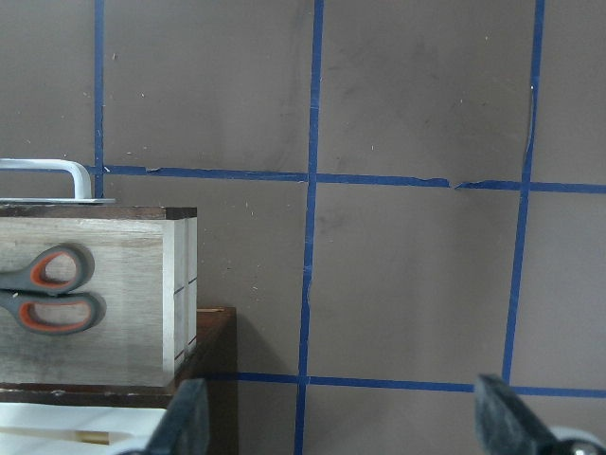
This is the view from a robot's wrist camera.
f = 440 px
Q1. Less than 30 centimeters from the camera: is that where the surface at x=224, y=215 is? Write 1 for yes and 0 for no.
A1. 0

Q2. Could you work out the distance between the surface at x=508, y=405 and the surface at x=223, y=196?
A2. Just about 41.8 centimeters.

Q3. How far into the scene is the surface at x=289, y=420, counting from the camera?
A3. That's 53.0 centimeters.

